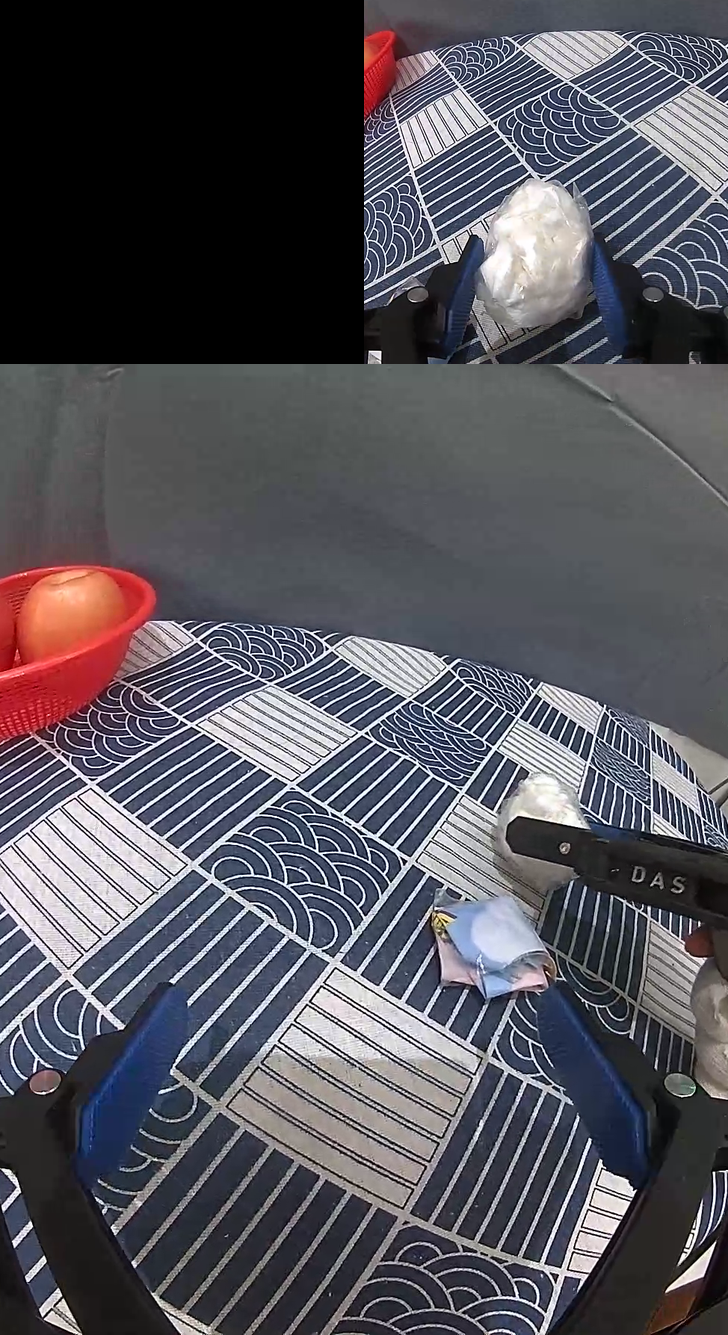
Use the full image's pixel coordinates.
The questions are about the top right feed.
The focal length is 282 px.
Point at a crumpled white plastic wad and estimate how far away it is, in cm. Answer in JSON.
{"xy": [536, 259], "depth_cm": 9.6}
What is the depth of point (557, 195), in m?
0.11
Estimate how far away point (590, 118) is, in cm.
19.7
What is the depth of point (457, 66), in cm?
29.4
